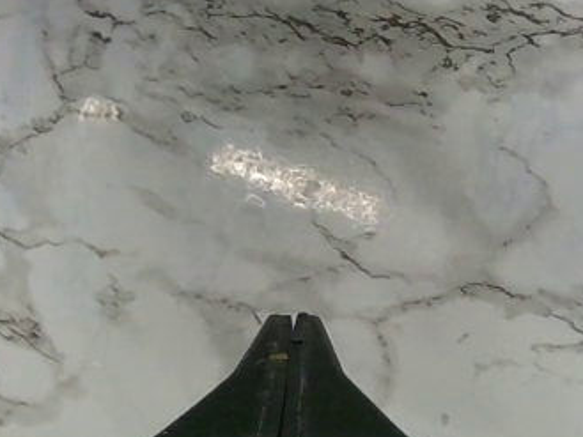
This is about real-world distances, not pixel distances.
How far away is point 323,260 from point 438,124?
55mm

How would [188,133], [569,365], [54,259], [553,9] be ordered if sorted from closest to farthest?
[553,9]
[569,365]
[188,133]
[54,259]

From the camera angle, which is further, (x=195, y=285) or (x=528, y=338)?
(x=195, y=285)

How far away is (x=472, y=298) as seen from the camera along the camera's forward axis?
0.204 meters

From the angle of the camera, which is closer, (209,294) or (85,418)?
(209,294)

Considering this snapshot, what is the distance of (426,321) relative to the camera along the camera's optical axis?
8.31 inches

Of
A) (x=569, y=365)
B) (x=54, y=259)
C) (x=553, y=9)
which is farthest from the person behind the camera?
(x=54, y=259)

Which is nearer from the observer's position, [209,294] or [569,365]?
[569,365]

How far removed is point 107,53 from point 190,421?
16.0cm

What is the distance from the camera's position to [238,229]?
0.224 meters

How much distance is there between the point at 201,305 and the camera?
23.7 centimetres

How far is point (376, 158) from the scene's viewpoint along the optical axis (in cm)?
20.3

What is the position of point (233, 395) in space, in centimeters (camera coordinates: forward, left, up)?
(10.0, 0.8, -2.5)

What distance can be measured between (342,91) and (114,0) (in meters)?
0.077

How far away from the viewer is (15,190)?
24.9 centimetres

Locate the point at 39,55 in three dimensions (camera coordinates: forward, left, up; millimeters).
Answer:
(231, 82, 53)

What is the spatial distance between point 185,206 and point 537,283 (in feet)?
0.368

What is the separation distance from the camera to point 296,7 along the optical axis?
0.199 meters

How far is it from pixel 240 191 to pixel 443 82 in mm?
71

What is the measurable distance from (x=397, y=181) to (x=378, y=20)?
46 millimetres

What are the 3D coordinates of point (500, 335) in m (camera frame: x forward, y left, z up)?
(0.204, -0.063, -0.035)

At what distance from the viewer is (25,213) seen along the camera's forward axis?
25.0cm

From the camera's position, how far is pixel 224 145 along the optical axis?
0.218 m
